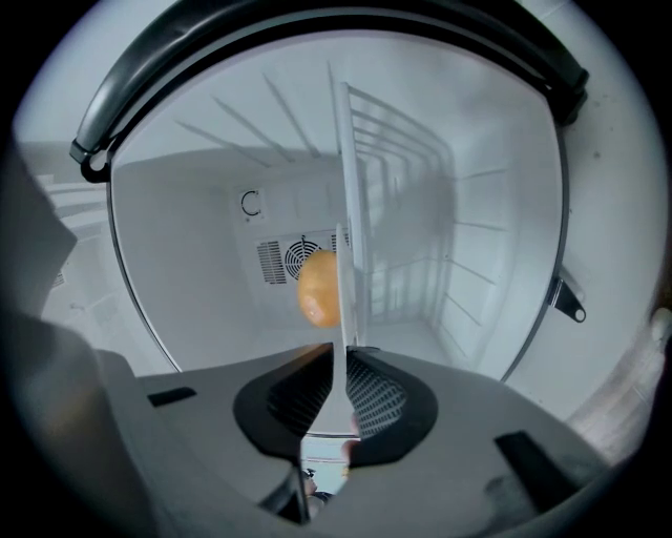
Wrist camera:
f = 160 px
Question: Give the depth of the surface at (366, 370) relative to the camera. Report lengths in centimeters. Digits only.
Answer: 7.3

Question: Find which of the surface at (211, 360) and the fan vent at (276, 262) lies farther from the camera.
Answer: fan vent at (276, 262)

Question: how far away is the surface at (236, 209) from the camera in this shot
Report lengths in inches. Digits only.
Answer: 10.2

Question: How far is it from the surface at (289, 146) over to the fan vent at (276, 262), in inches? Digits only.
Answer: 7.9

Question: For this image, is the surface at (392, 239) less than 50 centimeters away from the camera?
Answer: yes

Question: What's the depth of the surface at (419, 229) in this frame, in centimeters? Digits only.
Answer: 25.9

